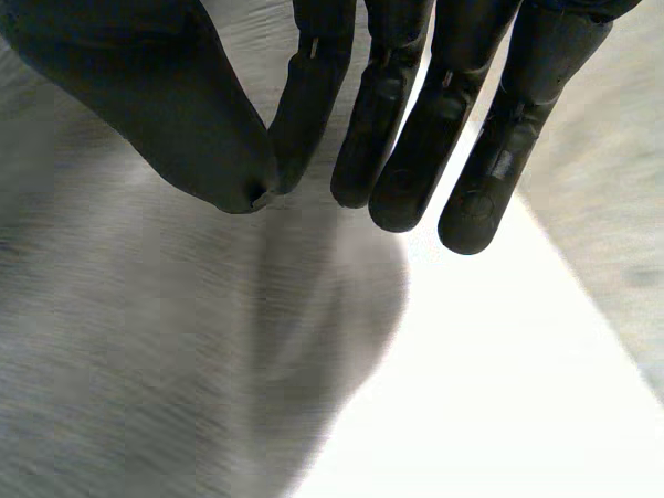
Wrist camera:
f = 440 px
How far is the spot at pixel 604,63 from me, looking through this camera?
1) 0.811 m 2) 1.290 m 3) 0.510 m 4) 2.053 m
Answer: 3
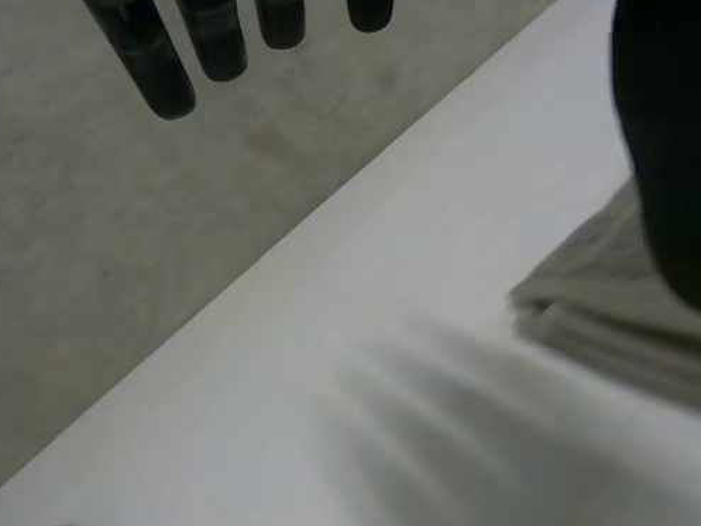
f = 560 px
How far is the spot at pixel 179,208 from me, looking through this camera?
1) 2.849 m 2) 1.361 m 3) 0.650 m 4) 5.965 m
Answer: 3
